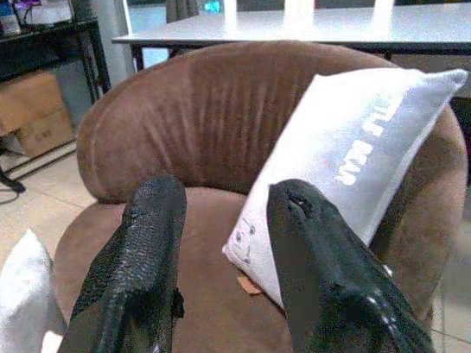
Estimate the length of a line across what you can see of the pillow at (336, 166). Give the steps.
True size: about 21.4 cm
Edges: (281, 134), (390, 199)
Apparent size = sqrt((390 - 281)^2 + (199 - 134)^2) = 127 px
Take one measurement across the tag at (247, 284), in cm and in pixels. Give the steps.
True size: about 5.0 cm
Edges: (238, 276), (258, 294)
Apparent size = sqrt((258 - 238)^2 + (294 - 276)^2) = 27 px
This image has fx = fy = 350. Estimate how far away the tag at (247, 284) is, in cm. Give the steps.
Depth = focal length * true size / apparent size = 350 * 5.0 / 27 = 64.8 cm
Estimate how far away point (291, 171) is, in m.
0.577
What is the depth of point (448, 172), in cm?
54.3
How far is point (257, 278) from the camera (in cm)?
59.5
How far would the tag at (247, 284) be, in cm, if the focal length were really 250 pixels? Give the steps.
Depth = focal length * true size / apparent size = 250 * 5.0 / 27 = 46.3 cm
